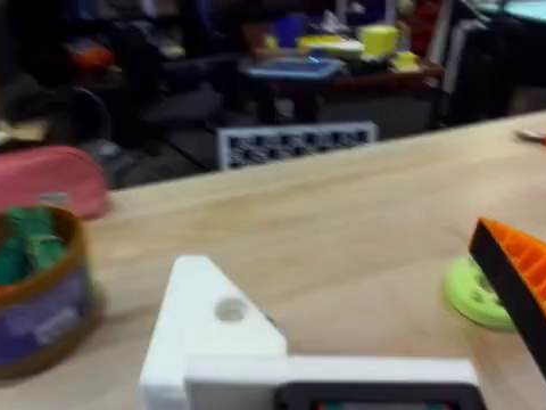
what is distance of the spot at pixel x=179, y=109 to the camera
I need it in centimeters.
about 243.2 cm

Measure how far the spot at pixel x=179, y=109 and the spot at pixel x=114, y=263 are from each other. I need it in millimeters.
about 2073 mm

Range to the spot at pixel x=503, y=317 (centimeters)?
about 35.8 cm

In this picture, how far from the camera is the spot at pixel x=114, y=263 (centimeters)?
about 48.7 cm

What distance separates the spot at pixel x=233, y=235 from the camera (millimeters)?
about 523 mm

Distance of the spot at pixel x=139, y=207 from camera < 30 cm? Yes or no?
no

